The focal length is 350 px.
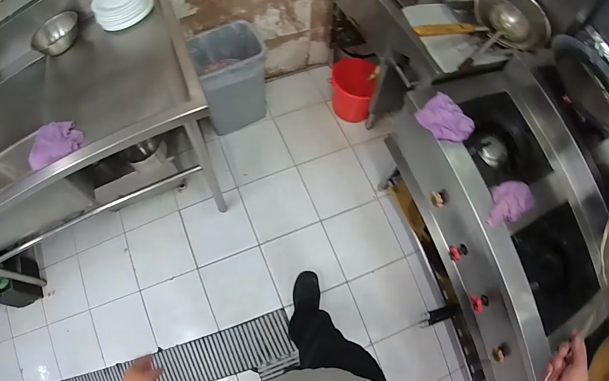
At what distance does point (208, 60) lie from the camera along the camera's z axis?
1.453m

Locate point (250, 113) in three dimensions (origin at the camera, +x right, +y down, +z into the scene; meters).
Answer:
(-0.270, -0.398, 1.728)

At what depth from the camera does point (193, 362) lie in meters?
1.400

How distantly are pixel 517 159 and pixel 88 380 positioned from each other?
2121 mm

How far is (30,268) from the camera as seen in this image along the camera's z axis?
4.781ft

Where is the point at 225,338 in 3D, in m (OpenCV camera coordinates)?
(-0.355, 0.664, 1.432)

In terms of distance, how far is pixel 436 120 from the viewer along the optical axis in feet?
2.901

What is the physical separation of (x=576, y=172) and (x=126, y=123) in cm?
135.5

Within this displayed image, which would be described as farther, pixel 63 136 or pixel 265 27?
pixel 265 27

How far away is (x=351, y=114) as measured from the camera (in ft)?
6.038

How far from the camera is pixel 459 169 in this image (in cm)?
89.1

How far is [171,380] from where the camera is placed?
1.366 meters

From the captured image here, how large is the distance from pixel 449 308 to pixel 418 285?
26.4 centimetres

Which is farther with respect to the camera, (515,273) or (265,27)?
(265,27)

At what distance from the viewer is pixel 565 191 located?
2.935ft

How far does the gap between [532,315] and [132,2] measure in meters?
1.468

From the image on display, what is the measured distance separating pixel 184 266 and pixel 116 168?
564mm

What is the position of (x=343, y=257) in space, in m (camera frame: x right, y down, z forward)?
(0.187, 0.312, 1.599)

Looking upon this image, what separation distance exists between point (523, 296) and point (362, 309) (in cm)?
86.3

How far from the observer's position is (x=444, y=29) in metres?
0.893
